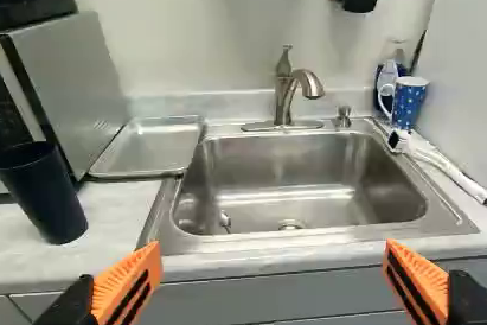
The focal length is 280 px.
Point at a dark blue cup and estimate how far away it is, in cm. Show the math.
Location: (42, 196)
Edge pixels: (18, 145), (67, 242)
Size in the image = sqrt((67 - 18)^2 + (242 - 145)^2) = 109 px
True size: about 18.4 cm
Distance = focal length * true size / size in the image = 280 * 18.4 / 109 = 47.3 cm
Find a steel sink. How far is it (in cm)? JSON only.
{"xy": [295, 178], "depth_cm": 93.8}
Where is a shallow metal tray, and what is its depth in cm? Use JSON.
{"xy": [151, 147], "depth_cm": 79.2}
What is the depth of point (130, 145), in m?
0.802
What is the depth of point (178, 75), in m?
0.890
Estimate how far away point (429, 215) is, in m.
0.570
